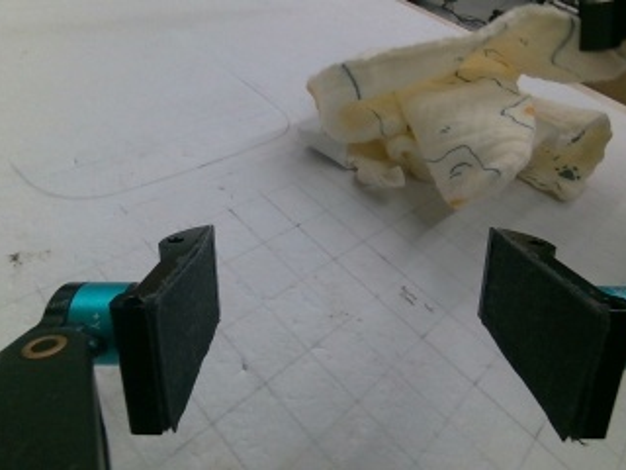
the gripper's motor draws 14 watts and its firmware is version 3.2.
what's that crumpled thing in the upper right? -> a cream patterned cloth
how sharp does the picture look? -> a bit soft and grainy
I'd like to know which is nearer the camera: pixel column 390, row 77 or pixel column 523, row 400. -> Going with pixel column 523, row 400.
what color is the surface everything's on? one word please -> white
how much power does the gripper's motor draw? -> the gripper's motor draws 14 watts.
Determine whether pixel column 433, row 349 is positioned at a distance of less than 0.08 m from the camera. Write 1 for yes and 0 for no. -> 0
